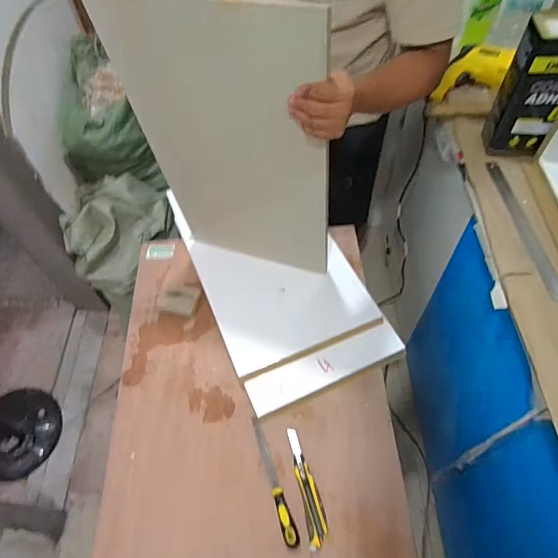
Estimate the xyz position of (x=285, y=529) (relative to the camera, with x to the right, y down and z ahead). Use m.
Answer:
(0.011, 0.468, 0.788)

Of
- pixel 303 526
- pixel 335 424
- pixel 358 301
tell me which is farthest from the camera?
pixel 358 301

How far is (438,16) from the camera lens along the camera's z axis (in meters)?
0.684

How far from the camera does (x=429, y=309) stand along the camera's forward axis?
1.213 meters

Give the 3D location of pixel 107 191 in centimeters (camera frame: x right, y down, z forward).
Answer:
(-54.9, -27.9, 132.7)

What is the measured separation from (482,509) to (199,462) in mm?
640

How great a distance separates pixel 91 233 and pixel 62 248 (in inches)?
5.14

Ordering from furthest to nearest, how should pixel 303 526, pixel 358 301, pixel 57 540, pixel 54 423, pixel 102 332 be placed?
pixel 102 332 → pixel 54 423 → pixel 57 540 → pixel 358 301 → pixel 303 526

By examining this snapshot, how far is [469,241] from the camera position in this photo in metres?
0.930

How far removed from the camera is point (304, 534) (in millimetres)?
796

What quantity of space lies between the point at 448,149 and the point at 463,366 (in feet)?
1.663

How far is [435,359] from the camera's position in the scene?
3.879ft

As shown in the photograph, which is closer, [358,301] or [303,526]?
[303,526]

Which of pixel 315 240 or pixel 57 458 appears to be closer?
pixel 315 240

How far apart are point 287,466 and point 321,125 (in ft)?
2.147

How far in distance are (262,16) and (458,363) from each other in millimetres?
865

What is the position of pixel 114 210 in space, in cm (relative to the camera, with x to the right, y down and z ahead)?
(-52.2, -21.6, 131.7)

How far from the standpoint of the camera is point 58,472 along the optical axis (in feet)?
4.351

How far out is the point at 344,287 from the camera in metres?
1.038

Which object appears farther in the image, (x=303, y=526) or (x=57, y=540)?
(x=57, y=540)

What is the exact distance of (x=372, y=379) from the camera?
0.931 meters

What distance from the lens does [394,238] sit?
1.403 metres

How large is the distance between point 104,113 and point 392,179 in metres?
0.992
